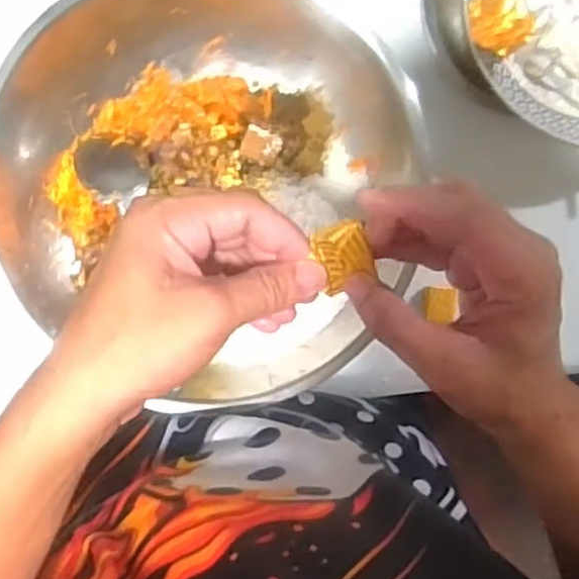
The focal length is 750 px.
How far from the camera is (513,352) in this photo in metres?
0.326

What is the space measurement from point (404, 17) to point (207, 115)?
180 mm

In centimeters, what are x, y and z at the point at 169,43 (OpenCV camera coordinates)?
(-9.3, -18.9, 57.3)

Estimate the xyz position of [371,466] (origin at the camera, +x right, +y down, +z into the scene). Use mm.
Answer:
(45, 98, 417)

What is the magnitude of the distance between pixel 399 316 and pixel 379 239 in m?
0.038

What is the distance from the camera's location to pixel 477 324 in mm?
331

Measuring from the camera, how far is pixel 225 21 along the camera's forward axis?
1.848 feet

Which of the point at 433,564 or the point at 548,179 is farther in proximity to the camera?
the point at 548,179

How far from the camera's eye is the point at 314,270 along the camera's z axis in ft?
1.076

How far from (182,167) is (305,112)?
0.111m

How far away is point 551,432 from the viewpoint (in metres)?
0.345

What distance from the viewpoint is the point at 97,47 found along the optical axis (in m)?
0.544

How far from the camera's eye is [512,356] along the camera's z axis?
0.326 meters

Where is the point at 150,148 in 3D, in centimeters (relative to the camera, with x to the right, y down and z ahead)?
(-10.9, -11.0, 57.9)

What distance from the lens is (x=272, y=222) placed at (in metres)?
0.320

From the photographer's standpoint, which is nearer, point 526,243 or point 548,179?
point 526,243

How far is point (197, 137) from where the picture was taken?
1.924 ft

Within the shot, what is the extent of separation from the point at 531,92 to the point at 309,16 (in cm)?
19.5

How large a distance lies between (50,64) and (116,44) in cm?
5.7

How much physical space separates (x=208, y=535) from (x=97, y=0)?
1.215 feet
